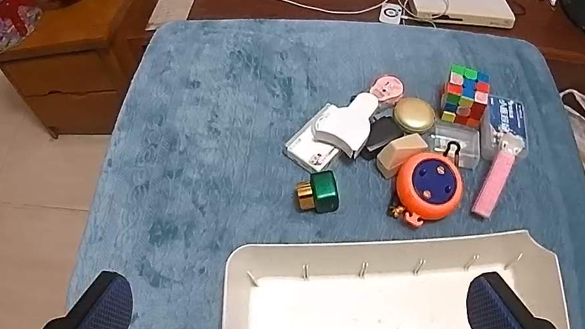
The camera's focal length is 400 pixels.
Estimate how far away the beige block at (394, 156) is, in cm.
47.4
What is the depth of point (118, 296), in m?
0.097
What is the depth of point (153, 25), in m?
1.105
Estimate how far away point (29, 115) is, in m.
1.412
